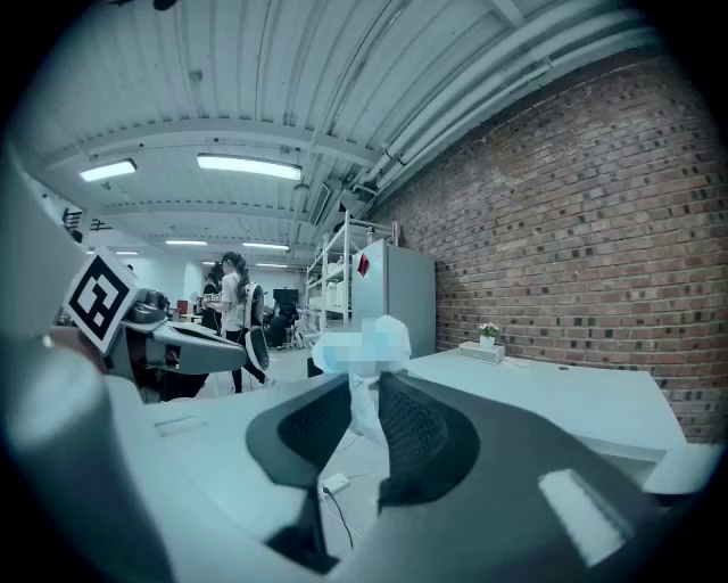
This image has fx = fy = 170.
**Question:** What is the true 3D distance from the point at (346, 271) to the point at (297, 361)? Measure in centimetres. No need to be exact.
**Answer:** 215

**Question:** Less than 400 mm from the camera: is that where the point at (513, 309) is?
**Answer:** No

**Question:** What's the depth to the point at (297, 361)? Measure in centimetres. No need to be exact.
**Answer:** 276

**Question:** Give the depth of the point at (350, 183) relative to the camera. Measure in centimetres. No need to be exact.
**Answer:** 212

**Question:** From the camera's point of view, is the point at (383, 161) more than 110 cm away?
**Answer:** Yes

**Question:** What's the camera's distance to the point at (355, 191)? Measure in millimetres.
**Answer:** 2102

